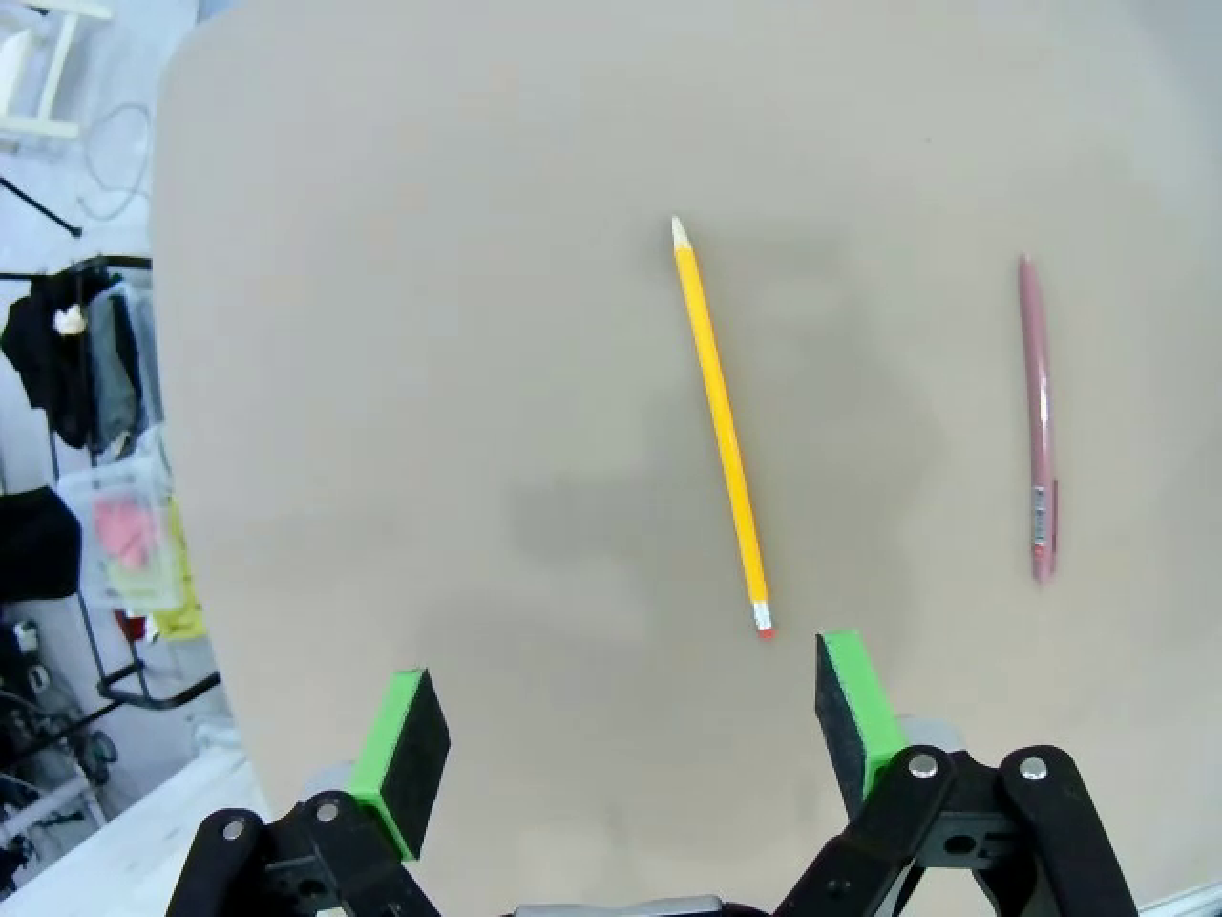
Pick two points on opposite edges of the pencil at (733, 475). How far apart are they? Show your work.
Physical span ≈ 18.3 cm
Edges: (677, 216), (769, 636)
Apparent span = √((769 − 677)² + (636 − 216)²) = 430 px
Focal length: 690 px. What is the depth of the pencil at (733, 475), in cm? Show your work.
Depth = focal length × physical span / apparent span = 690 × 18.3 / 430 = 29.4 cm
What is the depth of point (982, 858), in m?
0.09
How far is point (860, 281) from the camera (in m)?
0.27
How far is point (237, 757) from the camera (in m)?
1.50
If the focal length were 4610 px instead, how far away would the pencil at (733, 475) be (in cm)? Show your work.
Depth = focal length × physical span / apparent span = 4610 × 18.3 / 430 = 196.2 cm
